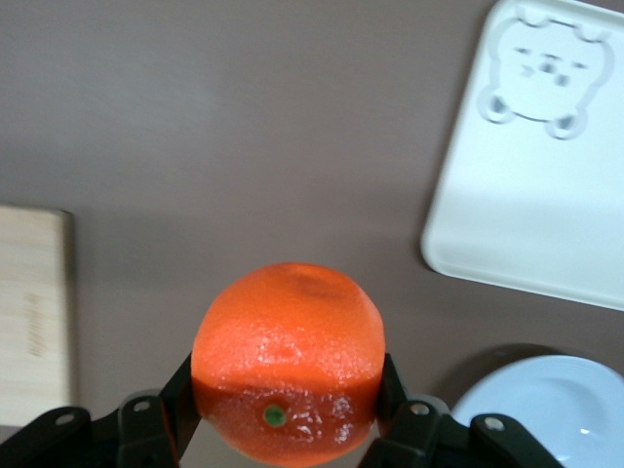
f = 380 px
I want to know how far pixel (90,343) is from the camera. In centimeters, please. 39.7 cm
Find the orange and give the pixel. (288,350)
